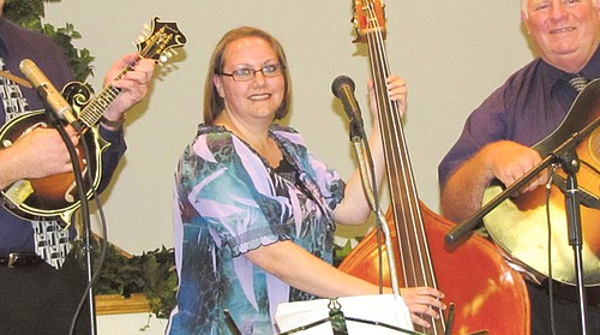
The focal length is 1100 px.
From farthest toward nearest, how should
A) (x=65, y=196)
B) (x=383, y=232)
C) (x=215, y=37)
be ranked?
(x=215, y=37) > (x=65, y=196) > (x=383, y=232)

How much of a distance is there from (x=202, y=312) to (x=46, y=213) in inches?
19.7

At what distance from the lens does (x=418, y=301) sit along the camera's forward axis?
2722mm

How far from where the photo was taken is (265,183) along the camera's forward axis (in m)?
3.08

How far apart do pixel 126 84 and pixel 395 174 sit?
0.80 meters

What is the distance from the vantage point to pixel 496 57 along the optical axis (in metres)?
5.40

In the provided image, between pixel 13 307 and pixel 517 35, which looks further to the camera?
pixel 517 35

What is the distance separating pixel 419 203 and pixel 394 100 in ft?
1.06

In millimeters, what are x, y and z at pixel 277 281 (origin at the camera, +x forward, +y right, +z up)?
(3057, -61, -315)

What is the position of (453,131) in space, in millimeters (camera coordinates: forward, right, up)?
(5366, 750, 176)

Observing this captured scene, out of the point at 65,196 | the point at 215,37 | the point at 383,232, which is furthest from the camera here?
the point at 215,37

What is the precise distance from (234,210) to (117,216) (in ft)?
7.63

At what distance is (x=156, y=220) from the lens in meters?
5.23

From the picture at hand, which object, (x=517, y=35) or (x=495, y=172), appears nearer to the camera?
(x=495, y=172)

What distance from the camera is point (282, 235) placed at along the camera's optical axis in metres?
3.00

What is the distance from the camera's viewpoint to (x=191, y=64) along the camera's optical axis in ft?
17.3

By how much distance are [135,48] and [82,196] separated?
9.26 feet

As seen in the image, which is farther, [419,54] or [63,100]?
[419,54]

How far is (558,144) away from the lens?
3.19 meters

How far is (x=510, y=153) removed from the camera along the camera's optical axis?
3.15 metres

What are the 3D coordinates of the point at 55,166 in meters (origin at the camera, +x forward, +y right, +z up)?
(2.79, -0.62, 0.00)

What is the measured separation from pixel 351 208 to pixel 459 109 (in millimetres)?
2112

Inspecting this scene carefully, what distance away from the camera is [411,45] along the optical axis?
5381 mm
